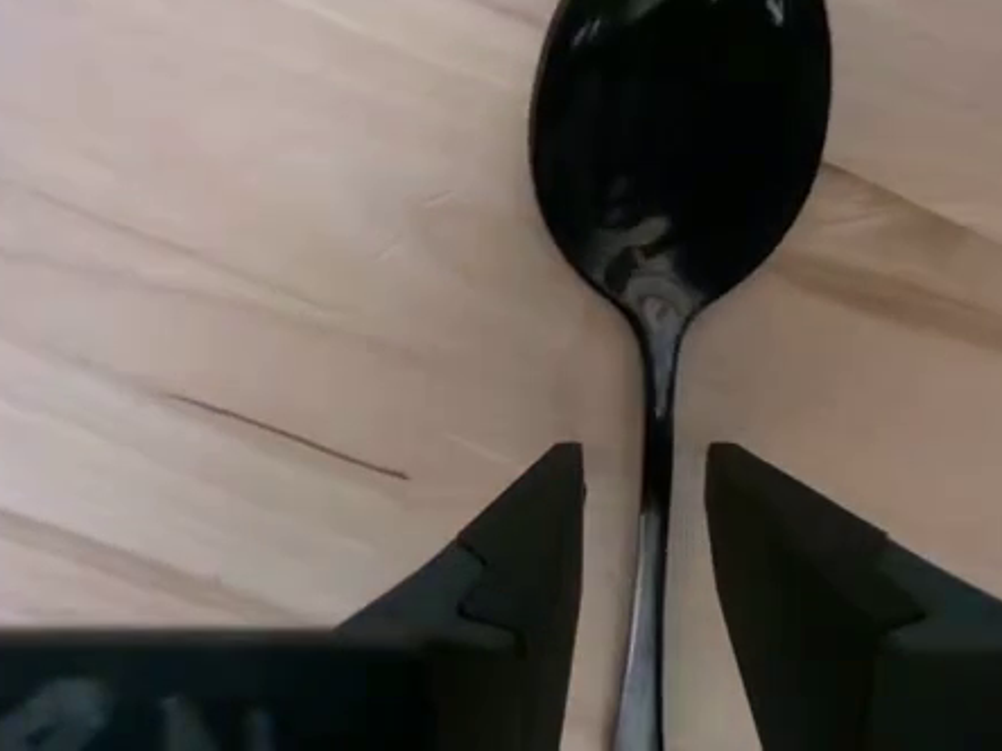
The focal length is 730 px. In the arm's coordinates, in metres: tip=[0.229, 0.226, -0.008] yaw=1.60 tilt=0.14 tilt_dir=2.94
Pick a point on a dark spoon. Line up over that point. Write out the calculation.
Dark spoon: pixel (679, 105)
Going straight down, the gripper lands at: (649, 463)
Gap right in the picture ≈ 0.003 m
Gap up in the picture ≈ 0.052 m
Picture right, in the arm's axes = (cos(yaw), sin(yaw)) = (cos(1.60), sin(1.60)) = (-0.029, 1.000)
Picture up, in the arm's axes = (-sin(yaw), cos(yaw)) = (-1.000, -0.029)
Move = gap right * picture right + gap up * picture up = 0.003 * (-0.029, 1.000) + 0.052 * (-1.000, -0.029) = (-0.052, 0.001) m
Goal = tip + move = (0.229, 0.226) + (-0.052, 0.001) = (0.177, 0.227) m
Length of the move = sqrt((-0.052)^2 + 0.001^2) = 0.052 m
Lined up to begin with (within 0.02 m)? 0.052 >= 0.02, so no
